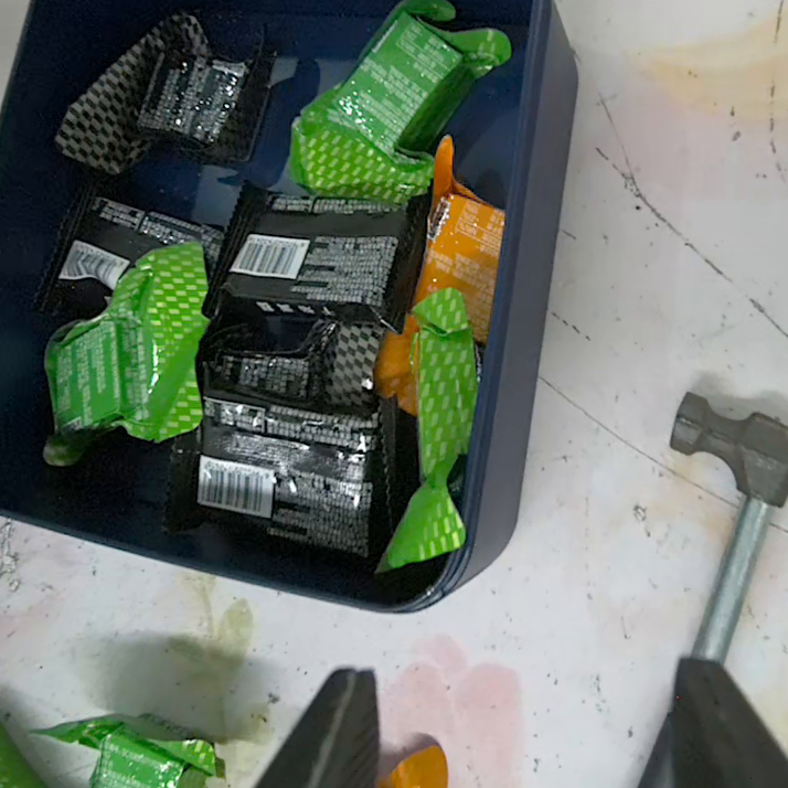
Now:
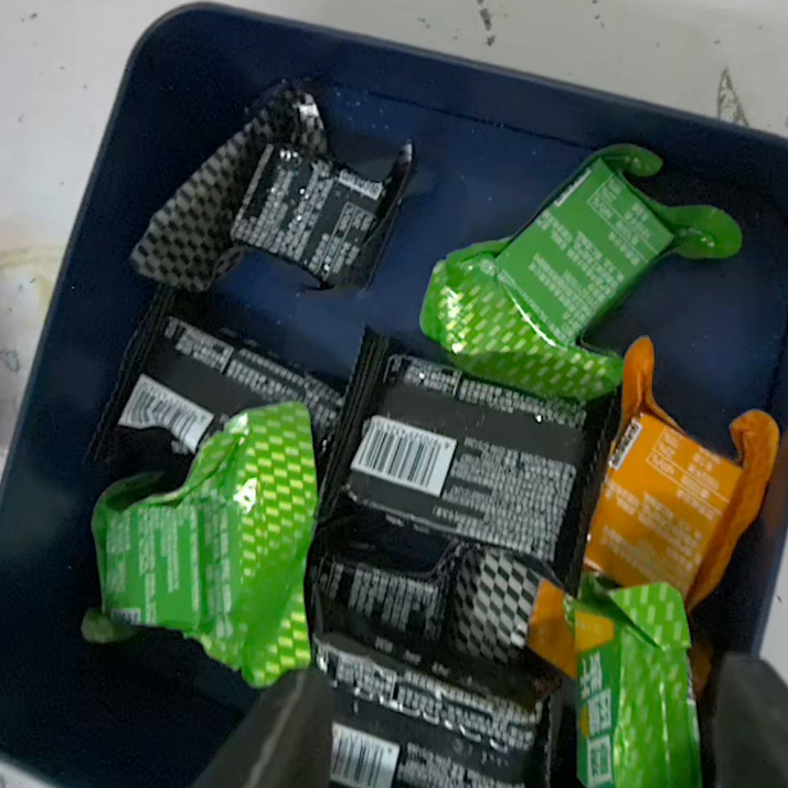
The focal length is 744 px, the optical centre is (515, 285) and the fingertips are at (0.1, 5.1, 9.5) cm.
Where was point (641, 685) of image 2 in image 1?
[438, 367]
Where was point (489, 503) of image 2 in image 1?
[332, 276]
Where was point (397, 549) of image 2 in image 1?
[270, 330]
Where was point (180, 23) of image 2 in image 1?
out of view
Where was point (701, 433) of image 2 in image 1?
[497, 201]
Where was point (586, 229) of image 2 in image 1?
[396, 64]
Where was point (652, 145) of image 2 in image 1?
out of view
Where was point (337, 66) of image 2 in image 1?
out of view
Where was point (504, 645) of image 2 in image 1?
[358, 391]
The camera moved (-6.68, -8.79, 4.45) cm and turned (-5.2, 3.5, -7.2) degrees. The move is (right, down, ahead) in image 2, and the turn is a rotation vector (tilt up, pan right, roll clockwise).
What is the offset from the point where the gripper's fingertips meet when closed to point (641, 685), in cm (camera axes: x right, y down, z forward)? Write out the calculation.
In image 1: (438, 367)
Lens distortion: small
With the camera's turn undone = (438, 367) rotated by (5.2, -3.5, 7.2) degrees = (387, 287)
Shift in y = 287 - 685 = -398 px
Pixels from centre = 287 - 285 = 2 px
Depth = (focal length * move down - pixels from centre * move ahead) / shift = (744 * (-8.79) - 2 * 4.45) / (-398) = (-6539.76 - 8.9) / (-398) = -6548.66 / (-398) = 16.5 cm
Right of the camera ~ 2.8 cm
Down from the camera ~ 8.3 cm
Offset = (right, down, depth) - fingertips = (2.8, 8.3, 16.5) - (0.1, 5.1, 9.5) = (2.7, 3.2, 7.0) cm
If I closed now, would that point be between the fingertips? no
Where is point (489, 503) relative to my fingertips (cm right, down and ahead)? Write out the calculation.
In image 1: (332, 276)
Lens distortion: small
With the camera's turn undone = (332, 276) rotated by (5.2, -3.5, 7.2) degrees = (289, 181)
Shift in y = 181 - 503 = -322 px
Pixels from centre = 181 - 285 = -104 px
Depth = (focal length * move down - pixels from centre * move ahead) / shift = (744 * (-8.79) - (-104) * 4.45) / (-322) = (-6539.76 - (-462.8)) / (-322) = -6076.96 / (-322) = 18.9 cm
Right of the camera ~ -0.7 cm
Down from the camera ~ 5.2 cm
Offset = (right, down, depth) - fingertips = (-0.7, 5.2, 18.9) - (0.1, 5.1, 9.5) = (-0.8, 0.1, 9.4) cm
If I closed now, would that point be between the fingertips? no
